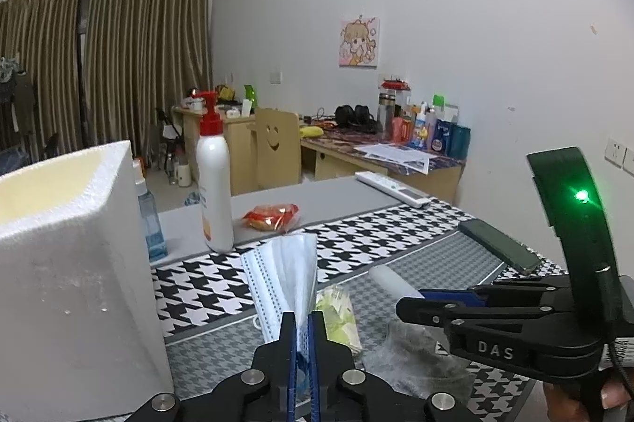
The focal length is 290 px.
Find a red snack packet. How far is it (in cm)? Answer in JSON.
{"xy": [269, 218], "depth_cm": 41.3}
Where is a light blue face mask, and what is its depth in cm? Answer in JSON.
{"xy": [281, 269], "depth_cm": 13.6}
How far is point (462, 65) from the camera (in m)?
0.93
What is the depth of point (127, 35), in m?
2.27
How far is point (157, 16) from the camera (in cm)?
234.4
